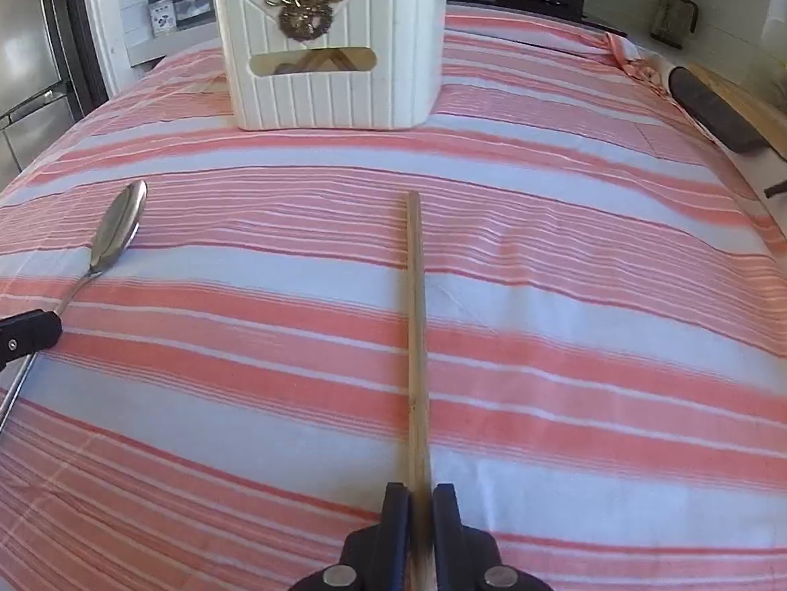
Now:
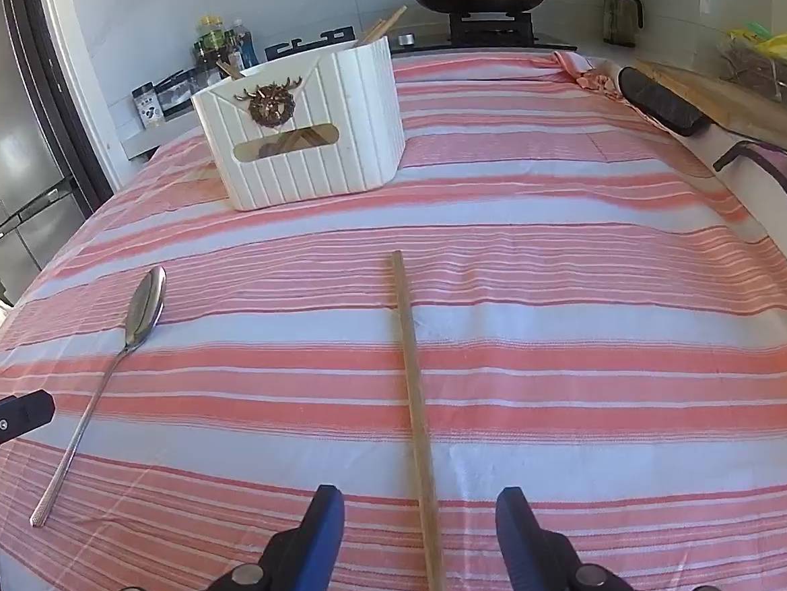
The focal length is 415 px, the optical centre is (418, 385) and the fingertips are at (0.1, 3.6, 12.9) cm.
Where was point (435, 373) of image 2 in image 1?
[466, 363]
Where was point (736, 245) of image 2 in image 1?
[779, 280]
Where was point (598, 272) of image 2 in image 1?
[648, 277]
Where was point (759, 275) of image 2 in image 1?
out of view
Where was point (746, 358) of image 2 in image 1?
[780, 406]
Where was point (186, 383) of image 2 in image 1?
[155, 326]
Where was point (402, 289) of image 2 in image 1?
[416, 246]
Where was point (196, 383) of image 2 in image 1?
[167, 328]
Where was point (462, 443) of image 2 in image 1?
[492, 458]
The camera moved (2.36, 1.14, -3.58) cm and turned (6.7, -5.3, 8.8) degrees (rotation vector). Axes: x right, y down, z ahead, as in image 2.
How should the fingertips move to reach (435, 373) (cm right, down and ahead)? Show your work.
Same point in image 1: (466, 363)
Lens distortion: small
Without the rotation = (466, 363) rotated by (-6.7, 5.3, -8.8) degrees = (505, 401)
Disparity in x = 505 - 435 = 70 px
Pixels from centre = 505 - 418 = 87 px
Depth = (focal length × move right - pixels from centre × move ahead) / disparity = (415 × 2.36 - 87 × (-3.58)) / 70 = (979.4 - (-311.46)) / 70 = 1290.86 / 70 = 18.4 cm
Right of the camera = (x - centre x) × depth / focal length = (435 - 418) × 18.4 / 415 = 0.8 cm
Down from the camera = (y - centre y) × depth / focal length = (373 - 385) × 18.4 / 415 = -0.5 cm
From the fingertips = (right, down, depth) - fingertips = (0.8, -0.5, 18.4) - (0.1, 3.6, 12.9) = (0.7, -4.1, 5.5) cm
Between the fingers? no
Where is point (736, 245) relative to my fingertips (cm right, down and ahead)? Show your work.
Same point in image 1: (779, 280)
Lens distortion: too large to triangulate
Depth ≈ 20.8 cm
Right of the camera ≈ 21.7 cm
Down from the camera ≈ -9.5 cm
From the fingertips = (right, down, depth) - fingertips = (21.7, -9.5, 20.8) - (0.1, 3.6, 12.9) = (21.6, -13.1, 7.9) cm
Between the fingers? no
